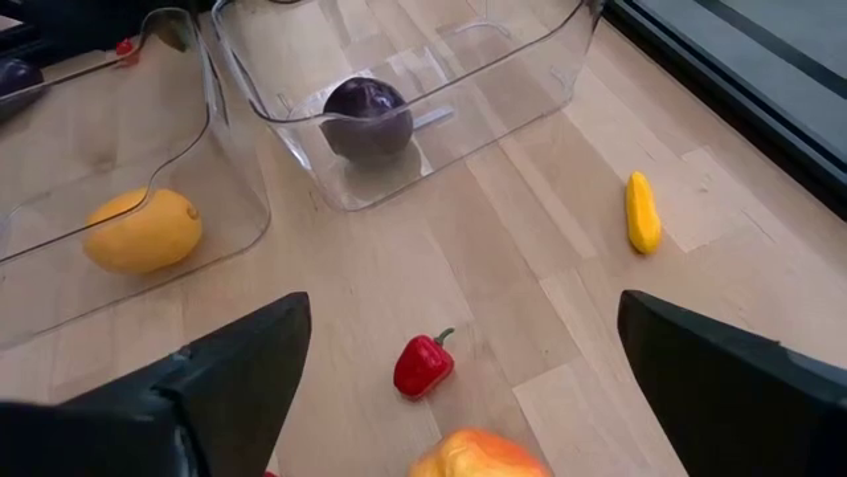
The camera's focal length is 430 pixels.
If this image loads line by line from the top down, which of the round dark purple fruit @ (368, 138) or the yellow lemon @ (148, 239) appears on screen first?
the round dark purple fruit
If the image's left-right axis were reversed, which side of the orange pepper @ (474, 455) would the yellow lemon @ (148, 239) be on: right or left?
right
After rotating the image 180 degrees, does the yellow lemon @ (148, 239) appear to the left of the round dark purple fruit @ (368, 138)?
no
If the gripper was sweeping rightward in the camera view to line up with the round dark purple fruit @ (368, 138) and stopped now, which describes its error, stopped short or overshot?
overshot
